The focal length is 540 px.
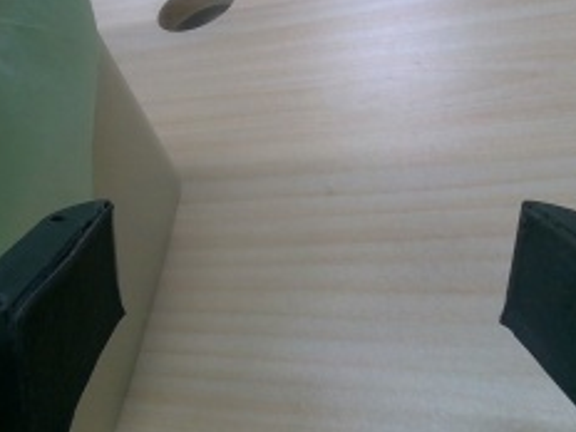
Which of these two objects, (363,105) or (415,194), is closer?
(415,194)

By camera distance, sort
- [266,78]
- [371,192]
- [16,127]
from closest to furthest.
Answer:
1. [16,127]
2. [371,192]
3. [266,78]

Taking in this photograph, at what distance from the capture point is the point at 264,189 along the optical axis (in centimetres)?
21.3

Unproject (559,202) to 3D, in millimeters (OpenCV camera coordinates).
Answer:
(87, -5, 177)

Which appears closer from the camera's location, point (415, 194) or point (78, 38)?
point (78, 38)

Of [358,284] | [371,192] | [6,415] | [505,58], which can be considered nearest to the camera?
[6,415]

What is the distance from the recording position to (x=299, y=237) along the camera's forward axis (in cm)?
19.5

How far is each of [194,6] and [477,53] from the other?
183 mm

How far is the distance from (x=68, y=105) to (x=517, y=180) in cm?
14.6

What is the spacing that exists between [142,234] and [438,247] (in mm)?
103

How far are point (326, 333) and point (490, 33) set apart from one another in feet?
0.486

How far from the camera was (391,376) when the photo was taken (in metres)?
0.159

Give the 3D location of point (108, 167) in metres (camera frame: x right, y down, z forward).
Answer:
(-0.061, -0.016, 0.179)

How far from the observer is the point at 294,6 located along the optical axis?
0.927ft

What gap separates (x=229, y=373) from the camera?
17.2cm

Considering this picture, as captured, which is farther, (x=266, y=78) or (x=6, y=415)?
(x=266, y=78)

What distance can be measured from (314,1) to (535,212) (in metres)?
0.218

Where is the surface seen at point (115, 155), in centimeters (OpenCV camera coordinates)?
(-6.0, -2.1, 18.3)

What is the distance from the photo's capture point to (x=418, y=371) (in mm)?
158

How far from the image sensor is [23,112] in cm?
13.7

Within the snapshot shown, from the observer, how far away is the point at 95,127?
0.172 meters

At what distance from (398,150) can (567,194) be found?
0.059m

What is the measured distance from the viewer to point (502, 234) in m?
0.175
